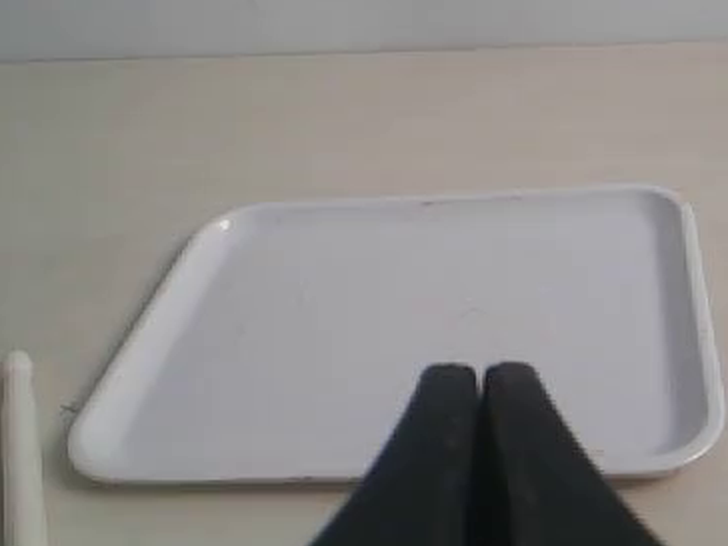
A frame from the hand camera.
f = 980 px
fingertip-to-tray near (273, 357) lateral offset: 87 millimeters left
